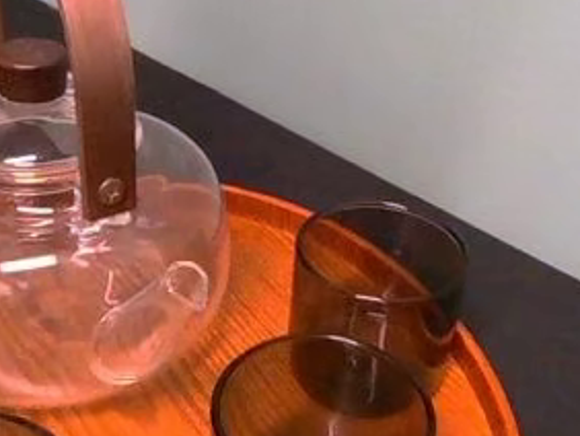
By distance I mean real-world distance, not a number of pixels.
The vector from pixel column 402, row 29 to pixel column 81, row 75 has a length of 251 millimetres.
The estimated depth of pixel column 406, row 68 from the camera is 461 millimetres.
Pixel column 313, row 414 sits 281 millimetres from the camera.
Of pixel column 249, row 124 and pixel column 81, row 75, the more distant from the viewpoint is pixel column 249, row 124.
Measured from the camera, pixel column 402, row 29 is 454 millimetres away.
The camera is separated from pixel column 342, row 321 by 299 millimetres.
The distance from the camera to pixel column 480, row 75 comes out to 426 millimetres.
